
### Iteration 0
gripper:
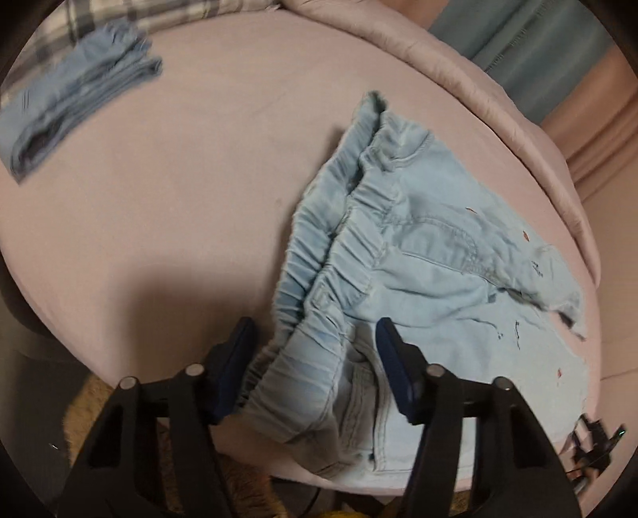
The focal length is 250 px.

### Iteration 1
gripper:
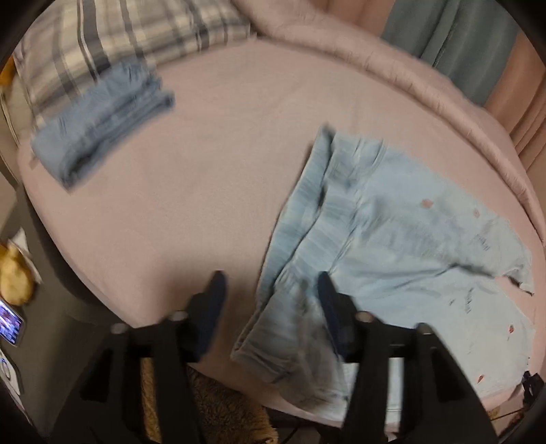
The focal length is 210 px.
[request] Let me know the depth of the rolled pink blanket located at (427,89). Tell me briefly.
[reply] Somewhere near 0.425 m.
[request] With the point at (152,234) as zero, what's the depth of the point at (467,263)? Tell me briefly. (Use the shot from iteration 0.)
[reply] Just about 0.028 m.
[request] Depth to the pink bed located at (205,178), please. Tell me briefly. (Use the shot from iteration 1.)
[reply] Around 0.216 m.
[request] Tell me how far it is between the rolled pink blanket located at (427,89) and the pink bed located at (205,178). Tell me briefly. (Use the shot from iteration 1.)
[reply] Around 0.716 m.
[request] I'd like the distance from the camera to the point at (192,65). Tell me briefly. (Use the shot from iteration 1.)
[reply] 0.367 m.
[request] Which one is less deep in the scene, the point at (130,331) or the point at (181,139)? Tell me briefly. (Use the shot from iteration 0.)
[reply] The point at (130,331), by the look of it.
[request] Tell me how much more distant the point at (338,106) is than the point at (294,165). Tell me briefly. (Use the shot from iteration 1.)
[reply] Roughly 0.090 m.
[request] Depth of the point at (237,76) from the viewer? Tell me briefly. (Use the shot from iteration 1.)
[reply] About 0.345 m.
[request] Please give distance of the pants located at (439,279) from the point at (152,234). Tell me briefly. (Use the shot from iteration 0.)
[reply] Looks like 0.180 m.
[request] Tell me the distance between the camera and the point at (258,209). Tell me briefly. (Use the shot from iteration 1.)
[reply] 0.203 m from the camera.
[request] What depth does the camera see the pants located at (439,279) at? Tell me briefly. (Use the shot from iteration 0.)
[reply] The camera is 0.141 m from the pants located at (439,279).
